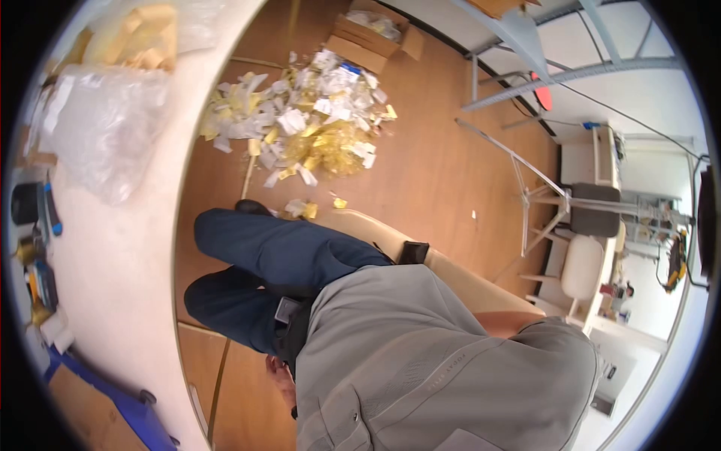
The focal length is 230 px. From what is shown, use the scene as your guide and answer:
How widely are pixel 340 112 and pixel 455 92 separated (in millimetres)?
851

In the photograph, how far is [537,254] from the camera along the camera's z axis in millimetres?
1593

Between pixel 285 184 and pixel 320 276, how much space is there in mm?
643

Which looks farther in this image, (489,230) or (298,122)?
(489,230)

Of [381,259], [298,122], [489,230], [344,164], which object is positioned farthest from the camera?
[489,230]

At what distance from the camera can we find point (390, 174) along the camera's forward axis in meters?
1.147

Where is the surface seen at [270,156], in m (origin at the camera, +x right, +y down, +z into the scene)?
(-0.396, -0.290, 0.908)

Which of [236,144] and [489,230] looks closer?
[236,144]

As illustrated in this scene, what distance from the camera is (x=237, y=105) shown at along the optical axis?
0.812 metres

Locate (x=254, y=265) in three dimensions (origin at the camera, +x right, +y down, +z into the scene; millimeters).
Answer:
(-241, 91, 468)

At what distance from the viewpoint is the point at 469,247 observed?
1.382m

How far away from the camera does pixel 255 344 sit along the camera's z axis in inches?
19.24

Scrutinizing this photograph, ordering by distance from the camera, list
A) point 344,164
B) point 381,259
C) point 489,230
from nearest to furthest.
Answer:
1. point 381,259
2. point 344,164
3. point 489,230

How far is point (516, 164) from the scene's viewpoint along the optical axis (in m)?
1.137

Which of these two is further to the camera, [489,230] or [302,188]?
[489,230]

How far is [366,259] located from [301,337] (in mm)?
213

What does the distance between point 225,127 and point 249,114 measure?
0.125 meters

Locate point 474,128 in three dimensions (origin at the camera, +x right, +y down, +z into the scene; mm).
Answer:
(712, -609, 1256)

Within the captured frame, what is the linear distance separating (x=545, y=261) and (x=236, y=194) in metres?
2.503

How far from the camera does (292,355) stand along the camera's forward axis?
371mm

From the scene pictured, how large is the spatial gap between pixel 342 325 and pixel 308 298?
4.16 inches

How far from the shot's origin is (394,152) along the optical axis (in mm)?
1127

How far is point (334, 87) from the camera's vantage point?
2.543 ft
